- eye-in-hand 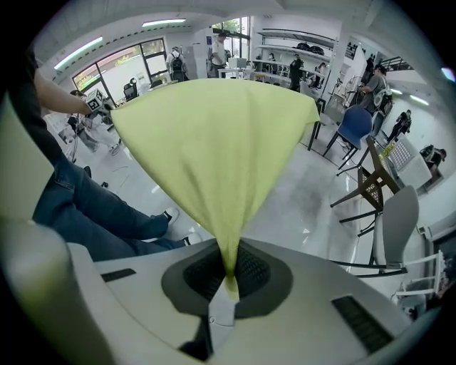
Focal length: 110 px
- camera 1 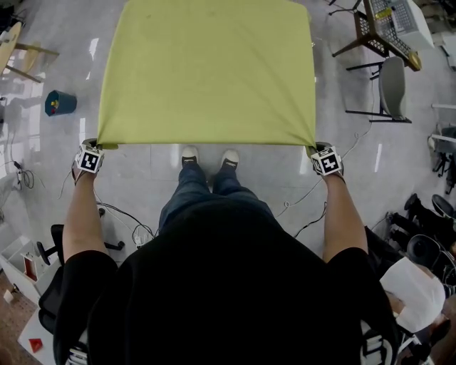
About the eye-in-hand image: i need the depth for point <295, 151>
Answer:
~162.6 centimeters
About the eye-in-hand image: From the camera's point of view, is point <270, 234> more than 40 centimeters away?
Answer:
yes
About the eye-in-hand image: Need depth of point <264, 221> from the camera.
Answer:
~107.7 centimeters
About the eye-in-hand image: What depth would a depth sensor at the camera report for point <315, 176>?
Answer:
~134.1 centimeters
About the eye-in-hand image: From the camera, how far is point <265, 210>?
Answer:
~113.9 centimeters
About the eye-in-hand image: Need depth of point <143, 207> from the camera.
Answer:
~116.6 centimeters
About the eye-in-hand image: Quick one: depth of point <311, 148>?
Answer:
~166.8 centimeters
